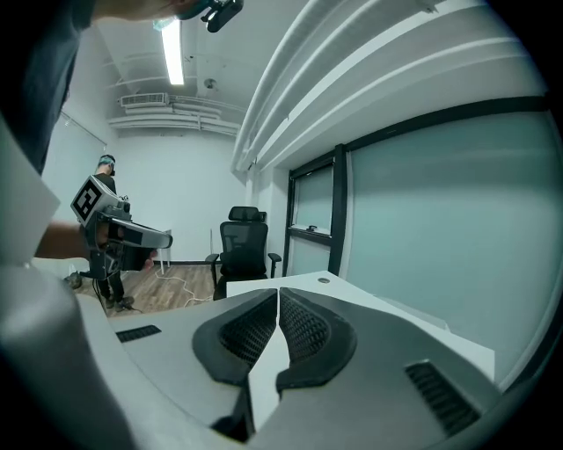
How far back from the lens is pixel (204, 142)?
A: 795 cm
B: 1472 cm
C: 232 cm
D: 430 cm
C
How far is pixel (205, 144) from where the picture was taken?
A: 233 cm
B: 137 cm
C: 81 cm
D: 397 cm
A
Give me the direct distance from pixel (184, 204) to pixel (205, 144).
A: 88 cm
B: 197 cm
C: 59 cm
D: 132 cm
D
